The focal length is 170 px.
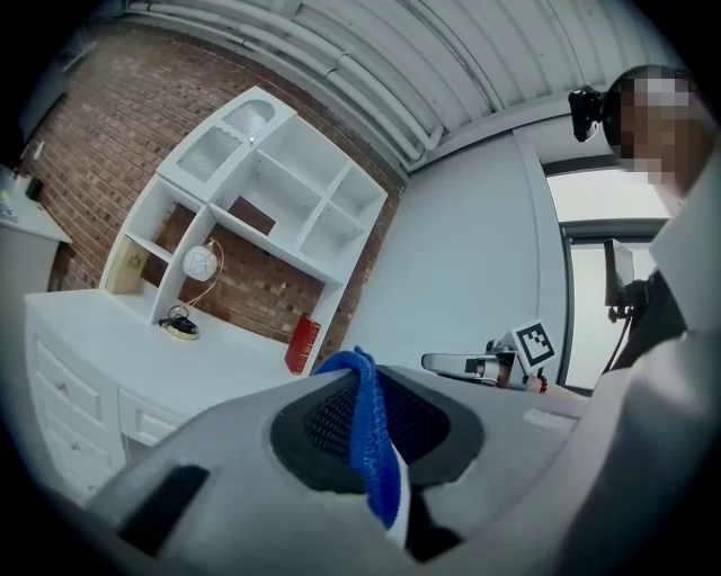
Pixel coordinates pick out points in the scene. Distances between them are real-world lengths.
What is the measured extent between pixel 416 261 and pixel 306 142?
3.235 feet

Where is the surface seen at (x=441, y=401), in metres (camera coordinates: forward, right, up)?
(0.066, 0.036, -0.054)

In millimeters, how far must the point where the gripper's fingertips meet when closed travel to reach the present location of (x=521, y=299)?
761

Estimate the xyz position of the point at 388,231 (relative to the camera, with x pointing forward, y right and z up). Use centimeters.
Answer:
(144.0, 20.7, 48.3)

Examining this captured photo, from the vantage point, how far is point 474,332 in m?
0.635

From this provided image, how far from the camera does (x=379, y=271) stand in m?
1.272

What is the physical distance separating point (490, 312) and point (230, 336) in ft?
4.028

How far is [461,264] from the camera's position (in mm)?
819

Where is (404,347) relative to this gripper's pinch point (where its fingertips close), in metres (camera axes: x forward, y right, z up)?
(0.735, 0.203, -0.265)

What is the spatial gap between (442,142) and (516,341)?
1.844 m

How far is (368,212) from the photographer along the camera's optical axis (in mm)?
1040

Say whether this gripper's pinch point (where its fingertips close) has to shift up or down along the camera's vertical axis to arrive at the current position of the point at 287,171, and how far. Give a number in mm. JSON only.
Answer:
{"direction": "up", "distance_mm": 582}

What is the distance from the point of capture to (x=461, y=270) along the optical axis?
31.69 inches

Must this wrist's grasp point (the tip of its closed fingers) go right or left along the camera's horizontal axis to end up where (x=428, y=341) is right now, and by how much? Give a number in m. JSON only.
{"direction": "right", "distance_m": 0.301}

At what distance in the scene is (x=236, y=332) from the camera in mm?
745

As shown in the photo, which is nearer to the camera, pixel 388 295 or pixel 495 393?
pixel 495 393

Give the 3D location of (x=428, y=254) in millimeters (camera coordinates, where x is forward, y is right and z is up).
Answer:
(1005, 397, 195)

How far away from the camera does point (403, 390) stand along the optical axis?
84mm

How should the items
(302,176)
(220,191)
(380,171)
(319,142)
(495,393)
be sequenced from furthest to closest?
1. (380,171)
2. (302,176)
3. (319,142)
4. (220,191)
5. (495,393)

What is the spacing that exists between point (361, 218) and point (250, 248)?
2.300ft

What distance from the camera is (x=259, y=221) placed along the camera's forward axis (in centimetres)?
65.4

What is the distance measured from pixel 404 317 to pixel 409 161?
4.583ft

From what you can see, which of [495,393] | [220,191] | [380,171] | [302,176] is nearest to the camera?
[495,393]

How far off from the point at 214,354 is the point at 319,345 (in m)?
0.466

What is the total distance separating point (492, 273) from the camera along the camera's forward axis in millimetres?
678

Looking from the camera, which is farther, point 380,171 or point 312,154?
point 380,171

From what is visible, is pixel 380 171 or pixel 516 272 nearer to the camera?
pixel 516 272
